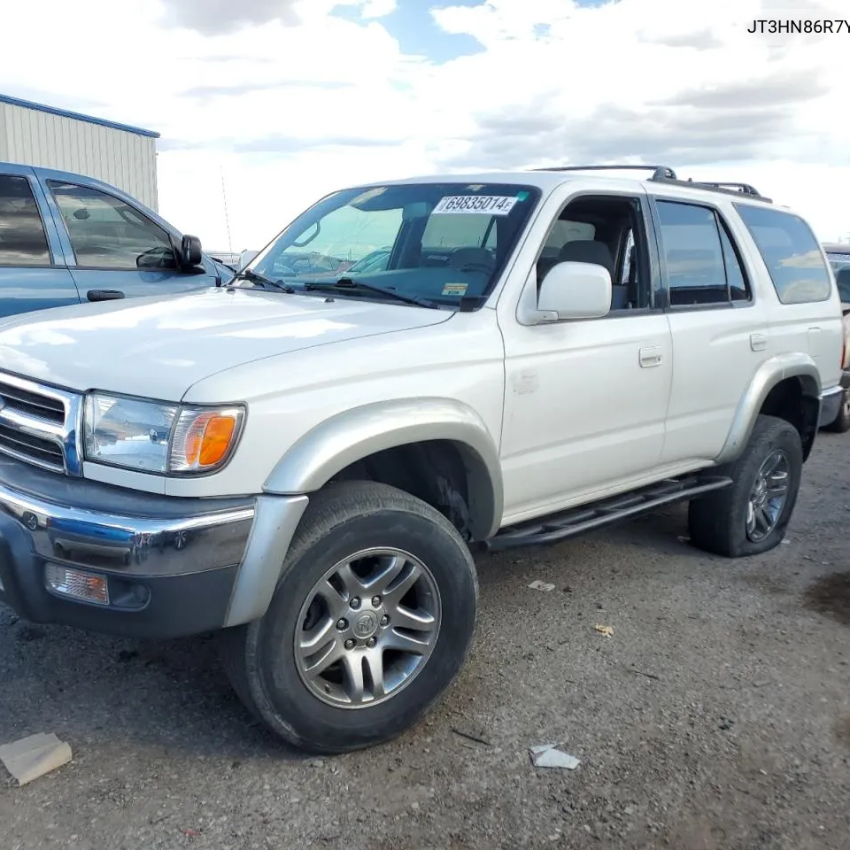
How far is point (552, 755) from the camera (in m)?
2.908
